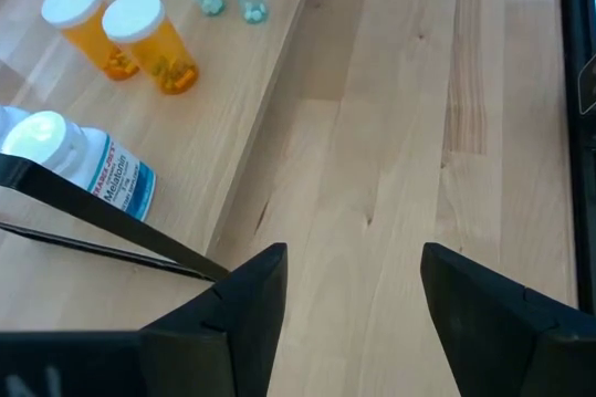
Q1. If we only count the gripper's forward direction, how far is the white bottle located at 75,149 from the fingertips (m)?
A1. About 0.101 m, forward only.

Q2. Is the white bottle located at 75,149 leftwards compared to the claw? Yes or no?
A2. Yes

